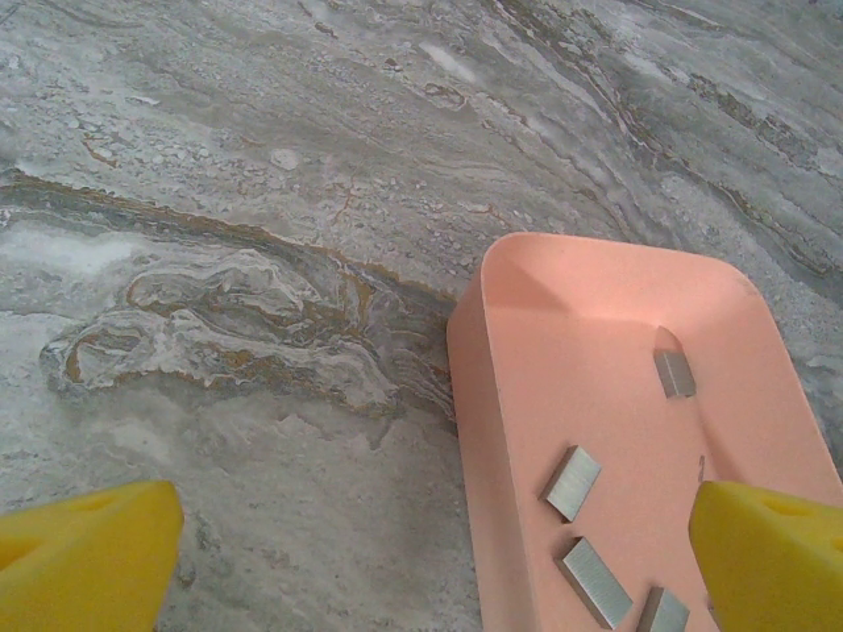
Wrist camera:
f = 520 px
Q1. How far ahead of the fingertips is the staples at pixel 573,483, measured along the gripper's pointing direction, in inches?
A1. approximately 2.8in

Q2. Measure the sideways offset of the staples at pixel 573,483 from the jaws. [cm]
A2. 4.9cm to the right

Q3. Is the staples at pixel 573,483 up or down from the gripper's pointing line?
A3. down

